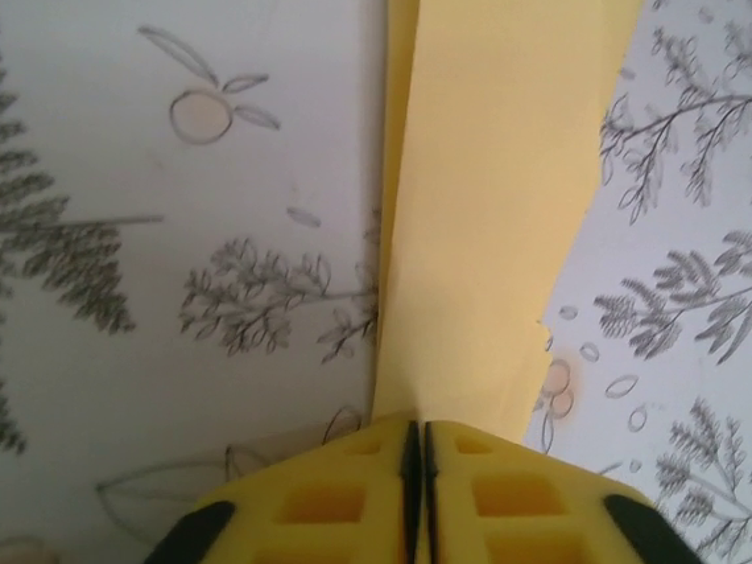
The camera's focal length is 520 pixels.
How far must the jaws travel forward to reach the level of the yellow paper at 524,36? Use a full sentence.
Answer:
The remaining forward travel before the fingers are even with the yellow paper at 524,36 is 1.6 in.
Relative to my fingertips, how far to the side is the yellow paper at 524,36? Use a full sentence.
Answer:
Relative to the jaws, the side-to-side position of the yellow paper at 524,36 is 0.8 in right.
